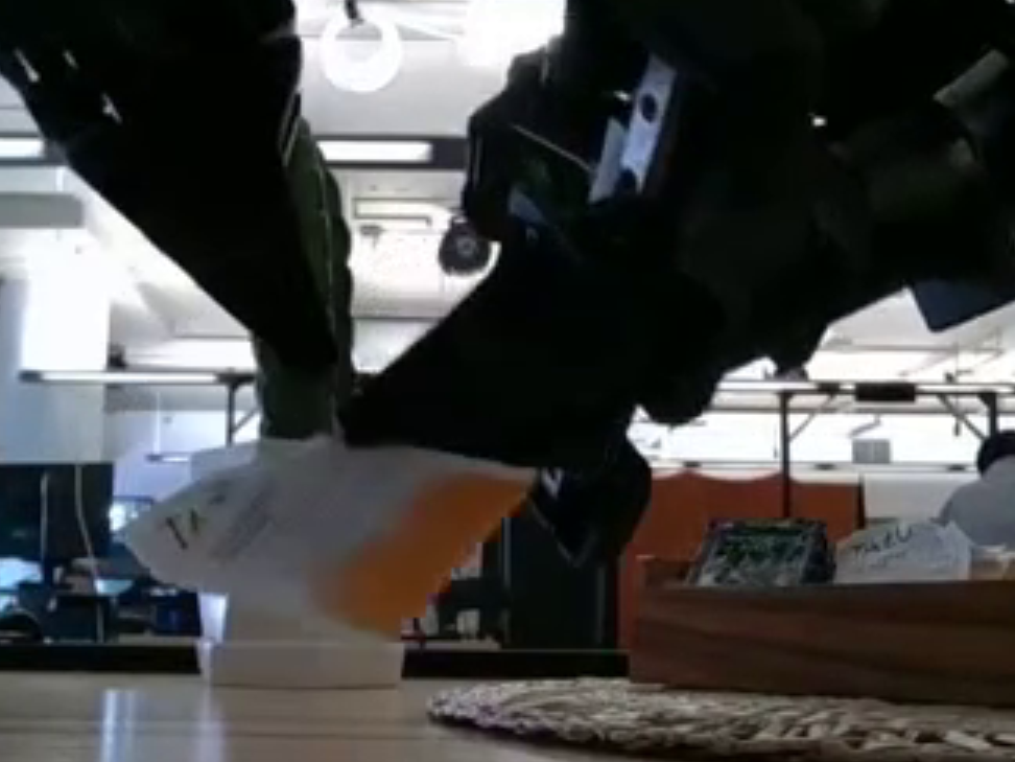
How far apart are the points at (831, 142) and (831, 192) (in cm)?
1.9
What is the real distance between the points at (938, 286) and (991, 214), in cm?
2.8
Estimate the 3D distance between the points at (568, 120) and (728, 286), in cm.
7.5
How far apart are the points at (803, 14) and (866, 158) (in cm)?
4.7
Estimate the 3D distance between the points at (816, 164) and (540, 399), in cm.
10.6
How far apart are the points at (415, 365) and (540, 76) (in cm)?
10.0
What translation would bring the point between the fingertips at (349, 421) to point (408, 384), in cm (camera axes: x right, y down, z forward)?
1.5, -0.9, -0.4
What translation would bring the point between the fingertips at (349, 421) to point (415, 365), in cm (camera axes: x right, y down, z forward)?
1.7, -1.4, -0.2
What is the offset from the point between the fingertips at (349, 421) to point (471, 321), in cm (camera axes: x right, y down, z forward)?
3.2, -2.6, 0.1
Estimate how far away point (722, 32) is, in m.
0.20
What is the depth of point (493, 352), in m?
0.26
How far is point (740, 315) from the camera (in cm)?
27.0
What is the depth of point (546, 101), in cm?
29.9
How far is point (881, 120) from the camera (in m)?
0.30
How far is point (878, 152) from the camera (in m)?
0.29
